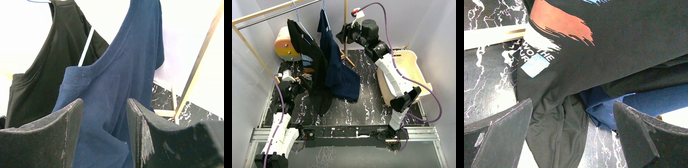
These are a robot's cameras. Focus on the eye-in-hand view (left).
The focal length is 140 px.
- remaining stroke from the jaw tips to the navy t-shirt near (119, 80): 8.9 centimetres.
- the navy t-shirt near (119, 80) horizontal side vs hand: Right.
